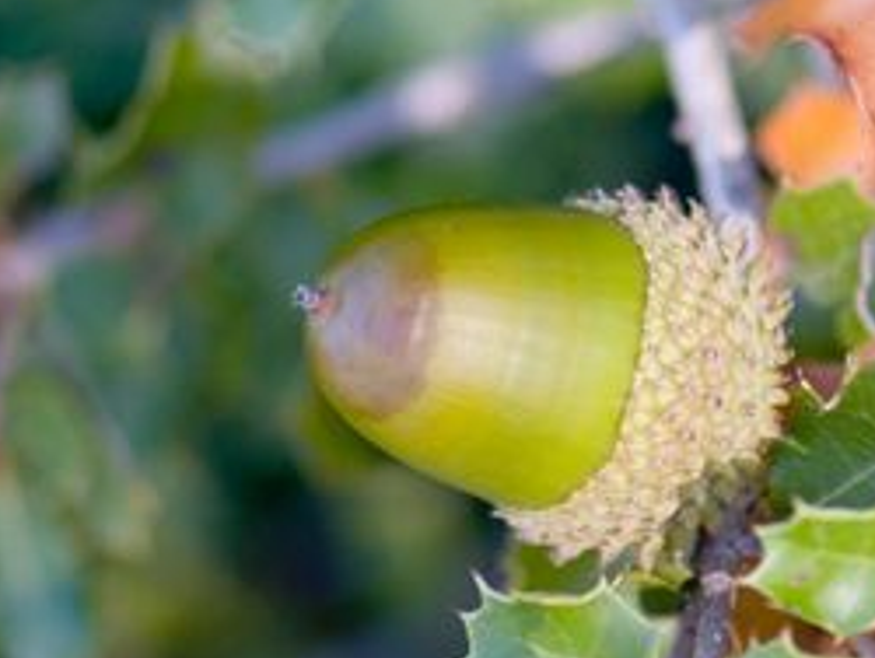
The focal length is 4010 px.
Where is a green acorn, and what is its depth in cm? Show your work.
Location: (561, 362)
Edge pixels: (299, 306), (782, 404)
Size in the image = √((782 - 299)² + (404 - 306)²) = 493 px
Actual size ≈ 2.7 cm
Depth = focal length × actual size / size in the image = 4010 × 2.7 / 493 = 22.0 cm
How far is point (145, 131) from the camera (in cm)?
29.9
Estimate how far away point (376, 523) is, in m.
0.371
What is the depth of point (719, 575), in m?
0.227
